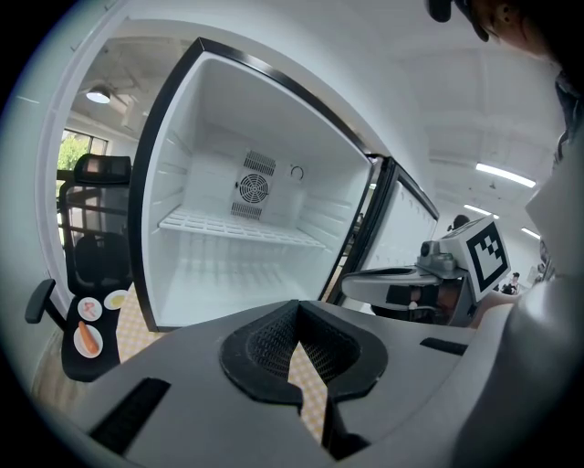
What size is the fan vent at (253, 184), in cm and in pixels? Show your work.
Physical size ≈ 8.2 cm
Edges: (253, 174), (253, 203)
Size in pixels = 203 - 174 = 29 px
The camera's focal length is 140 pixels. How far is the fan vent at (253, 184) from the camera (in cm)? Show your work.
Depth = focal length × physical size / size in pixels = 140 × 8.2 / 29 = 39.6 cm
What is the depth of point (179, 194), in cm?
23.5
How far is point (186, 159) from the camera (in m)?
0.21
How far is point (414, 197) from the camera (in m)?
0.32
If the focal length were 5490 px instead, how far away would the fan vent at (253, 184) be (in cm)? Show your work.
Depth = focal length × physical size / size in pixels = 5490 × 8.2 / 29 = 1552.3 cm
